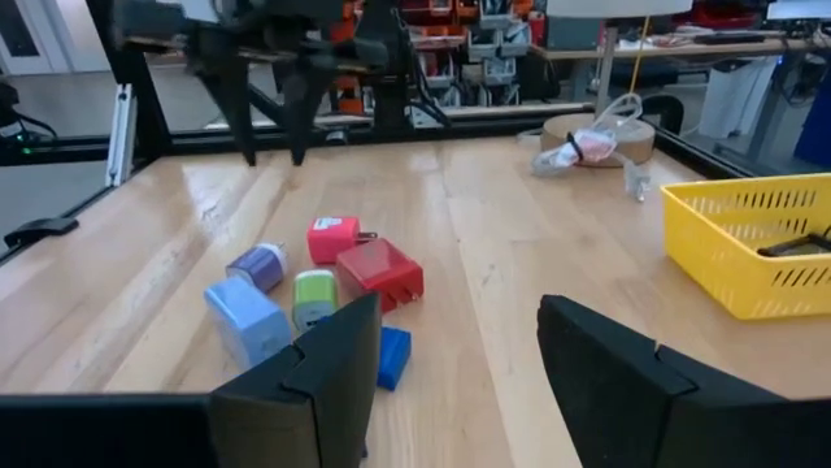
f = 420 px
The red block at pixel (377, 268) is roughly 5.2 centimetres across.
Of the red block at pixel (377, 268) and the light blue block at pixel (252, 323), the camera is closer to the light blue block.
